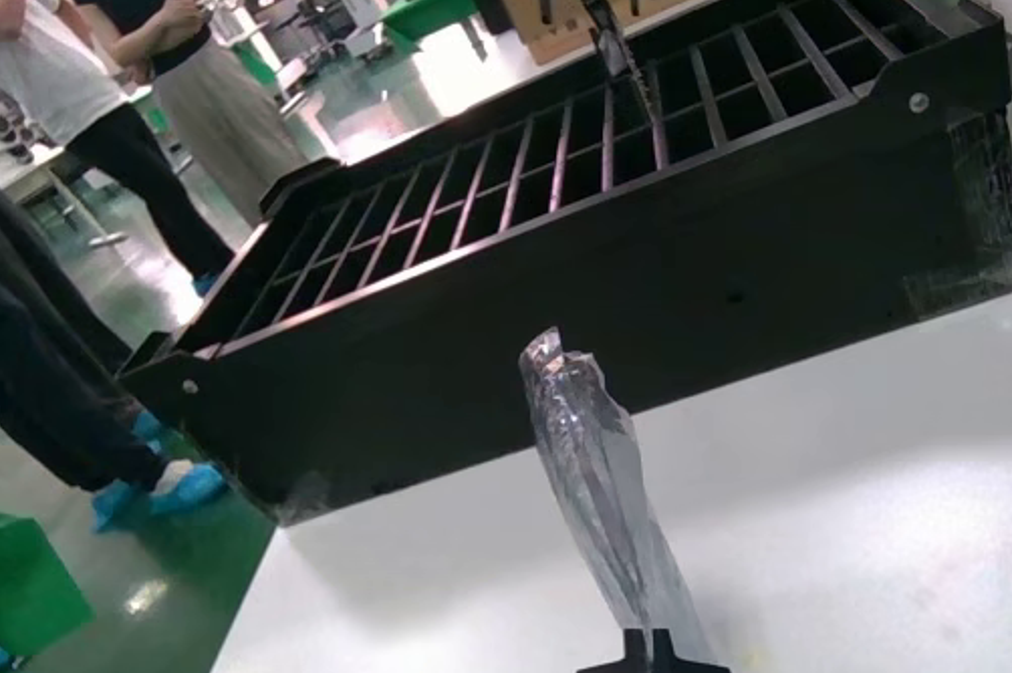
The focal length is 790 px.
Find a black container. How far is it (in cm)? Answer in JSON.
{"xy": [813, 202], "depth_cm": 44.1}
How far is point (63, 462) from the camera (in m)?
2.264
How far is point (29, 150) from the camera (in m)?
5.068
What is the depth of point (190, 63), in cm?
251.5
